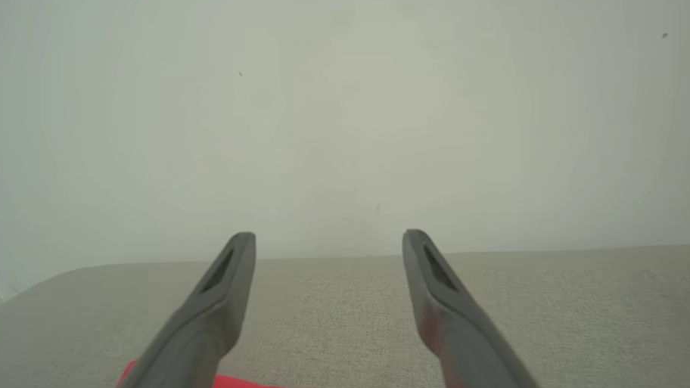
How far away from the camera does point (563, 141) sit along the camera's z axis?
522 millimetres

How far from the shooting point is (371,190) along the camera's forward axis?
24.14 inches

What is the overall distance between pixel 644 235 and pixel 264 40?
24.84 inches

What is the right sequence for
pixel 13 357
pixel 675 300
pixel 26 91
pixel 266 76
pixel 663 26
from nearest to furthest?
1. pixel 675 300
2. pixel 13 357
3. pixel 663 26
4. pixel 266 76
5. pixel 26 91

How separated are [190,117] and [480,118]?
18.68 inches

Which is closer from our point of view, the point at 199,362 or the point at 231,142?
the point at 199,362

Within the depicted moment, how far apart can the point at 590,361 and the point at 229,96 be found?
590 millimetres

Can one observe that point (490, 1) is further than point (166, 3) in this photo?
No

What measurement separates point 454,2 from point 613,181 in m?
0.329

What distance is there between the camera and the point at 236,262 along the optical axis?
94 millimetres

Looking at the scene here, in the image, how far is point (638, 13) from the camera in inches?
18.07

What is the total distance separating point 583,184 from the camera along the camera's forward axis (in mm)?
531

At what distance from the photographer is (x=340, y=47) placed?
1.826 feet

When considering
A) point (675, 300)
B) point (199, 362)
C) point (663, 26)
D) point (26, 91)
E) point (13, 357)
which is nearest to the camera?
point (199, 362)

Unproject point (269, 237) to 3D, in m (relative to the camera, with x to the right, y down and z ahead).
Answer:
(-0.141, 0.082, 0.688)

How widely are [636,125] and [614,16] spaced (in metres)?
0.142

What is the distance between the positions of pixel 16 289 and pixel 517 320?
1235mm

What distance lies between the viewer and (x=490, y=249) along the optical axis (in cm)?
59.2

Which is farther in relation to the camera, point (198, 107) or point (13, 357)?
point (198, 107)

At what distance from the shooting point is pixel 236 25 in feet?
1.915

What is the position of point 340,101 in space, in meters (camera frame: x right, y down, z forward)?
(-0.007, -0.139, 0.581)

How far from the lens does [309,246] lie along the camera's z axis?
26.66 inches

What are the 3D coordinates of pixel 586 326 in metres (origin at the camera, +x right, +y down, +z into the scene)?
(0.187, 0.102, 0.275)
